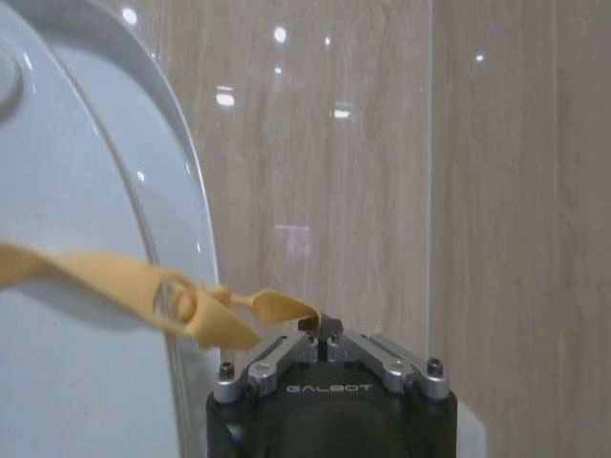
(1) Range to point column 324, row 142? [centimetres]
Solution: Point column 324, row 142 sits about 48 cm away.
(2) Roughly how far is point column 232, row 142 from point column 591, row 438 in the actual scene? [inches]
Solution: approx 19 in
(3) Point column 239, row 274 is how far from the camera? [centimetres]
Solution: The camera is 45 cm from point column 239, row 274.
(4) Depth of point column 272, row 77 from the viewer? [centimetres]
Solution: The camera is 49 cm from point column 272, row 77.
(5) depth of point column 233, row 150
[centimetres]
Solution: Roughly 47 cm.
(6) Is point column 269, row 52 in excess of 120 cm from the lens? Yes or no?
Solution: No
